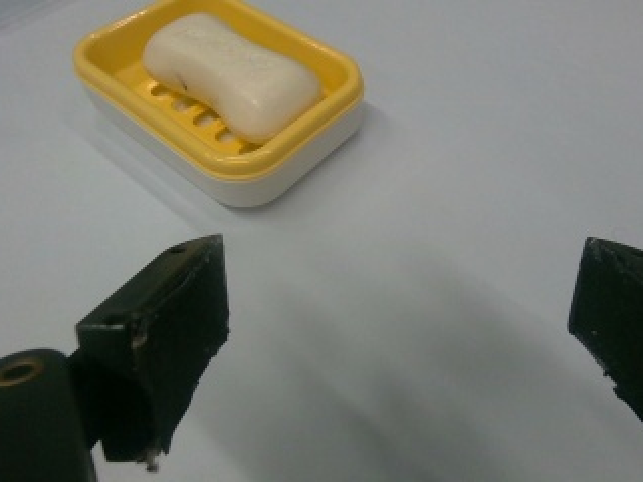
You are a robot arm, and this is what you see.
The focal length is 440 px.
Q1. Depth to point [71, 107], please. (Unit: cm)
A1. about 25.7 cm

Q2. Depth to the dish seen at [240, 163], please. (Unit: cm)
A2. about 18.2 cm

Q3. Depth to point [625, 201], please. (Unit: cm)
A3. about 21.3 cm

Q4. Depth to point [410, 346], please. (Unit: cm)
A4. about 17.6 cm

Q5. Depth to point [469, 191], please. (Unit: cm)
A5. about 21.8 cm

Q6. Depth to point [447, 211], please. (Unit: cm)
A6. about 21.2 cm

